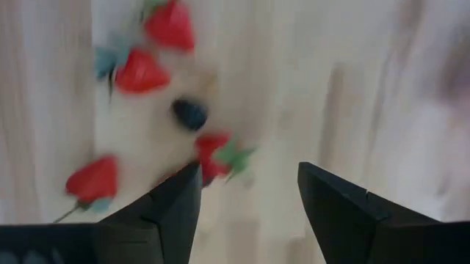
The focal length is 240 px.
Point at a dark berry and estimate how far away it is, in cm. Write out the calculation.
Pixel: (189, 114)
Edges: (171, 104), (206, 122)
Size in pixels = √((206 - 171)² + (122 - 104)²) = 39 px
True size ≈ 3.0 cm
Depth = focal length × true size / size in pixels = 240 × 3.0 / 39 = 18.5 cm
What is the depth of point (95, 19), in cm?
16.8
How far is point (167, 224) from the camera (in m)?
0.062
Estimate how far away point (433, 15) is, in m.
0.196
